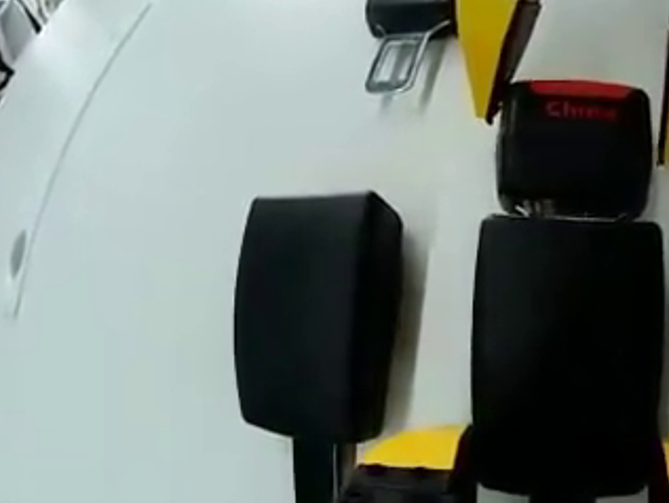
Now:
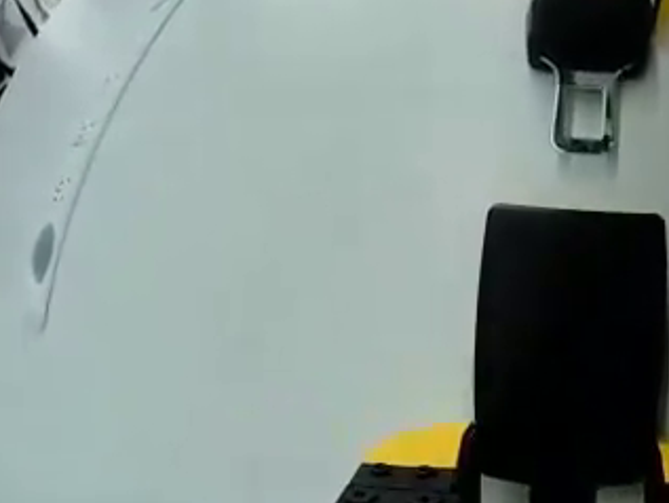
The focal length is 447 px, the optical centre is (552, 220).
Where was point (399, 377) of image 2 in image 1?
[220, 336]
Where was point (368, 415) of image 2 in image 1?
[199, 367]
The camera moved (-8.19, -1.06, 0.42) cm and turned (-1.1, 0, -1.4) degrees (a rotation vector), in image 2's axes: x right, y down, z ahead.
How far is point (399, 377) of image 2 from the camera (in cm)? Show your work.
Match in image 1: (220, 336)
Lens distortion: too large to triangulate
Estimated depth ≈ 13.1 cm
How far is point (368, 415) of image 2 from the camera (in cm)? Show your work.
Match in image 1: (199, 367)
Lens distortion: too large to triangulate
Estimated depth ≈ 12.6 cm
